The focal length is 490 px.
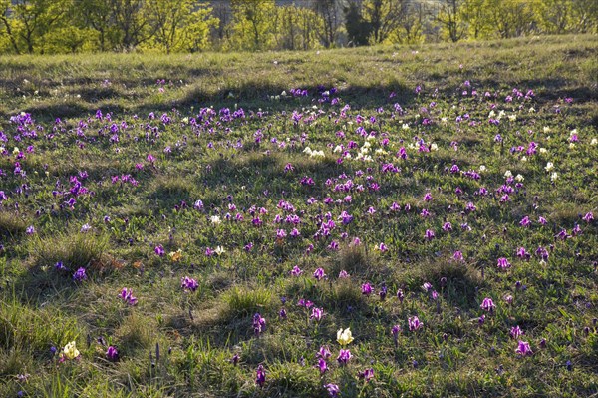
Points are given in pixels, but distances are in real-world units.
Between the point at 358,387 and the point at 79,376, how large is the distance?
66.3 inches

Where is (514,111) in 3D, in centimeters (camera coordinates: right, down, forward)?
(383, -156, 864)

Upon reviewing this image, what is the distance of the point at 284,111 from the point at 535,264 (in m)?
5.93

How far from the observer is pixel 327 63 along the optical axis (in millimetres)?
12578

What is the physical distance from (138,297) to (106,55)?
41.1 ft

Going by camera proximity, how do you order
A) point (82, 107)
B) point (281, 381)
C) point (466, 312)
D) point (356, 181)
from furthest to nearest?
point (82, 107) → point (356, 181) → point (466, 312) → point (281, 381)

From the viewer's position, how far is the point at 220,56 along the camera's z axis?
46.8ft

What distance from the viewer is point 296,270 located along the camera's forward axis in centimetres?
414

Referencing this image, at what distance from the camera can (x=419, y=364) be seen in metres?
3.19

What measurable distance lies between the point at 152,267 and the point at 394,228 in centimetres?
237

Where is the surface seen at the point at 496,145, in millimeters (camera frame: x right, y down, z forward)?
(2923, -795, 7195)

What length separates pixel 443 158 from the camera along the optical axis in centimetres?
673

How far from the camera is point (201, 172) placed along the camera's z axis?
6453 millimetres

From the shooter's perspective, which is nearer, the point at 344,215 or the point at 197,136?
the point at 344,215

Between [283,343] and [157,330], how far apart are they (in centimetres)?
91

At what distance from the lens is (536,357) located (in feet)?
10.4

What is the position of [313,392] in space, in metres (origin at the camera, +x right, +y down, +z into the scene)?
(0.09, 1.17, 2.94)

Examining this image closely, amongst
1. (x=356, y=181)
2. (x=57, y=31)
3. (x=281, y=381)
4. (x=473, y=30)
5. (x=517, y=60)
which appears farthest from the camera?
(x=473, y=30)

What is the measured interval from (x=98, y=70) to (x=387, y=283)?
1056 cm

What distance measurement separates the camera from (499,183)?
5973mm

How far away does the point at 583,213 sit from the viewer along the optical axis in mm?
5000

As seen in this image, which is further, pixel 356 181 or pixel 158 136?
pixel 158 136

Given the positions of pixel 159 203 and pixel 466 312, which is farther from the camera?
pixel 159 203
